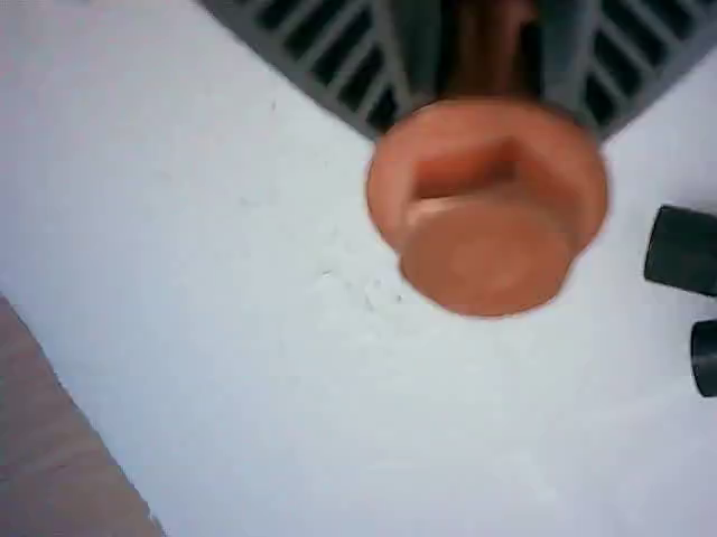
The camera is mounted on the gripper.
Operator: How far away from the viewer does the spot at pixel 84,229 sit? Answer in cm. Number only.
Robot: 22.5
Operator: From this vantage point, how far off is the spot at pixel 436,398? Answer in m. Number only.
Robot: 0.255
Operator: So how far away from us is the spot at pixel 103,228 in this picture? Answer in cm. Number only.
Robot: 22.7
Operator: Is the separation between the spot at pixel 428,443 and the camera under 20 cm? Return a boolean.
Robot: false
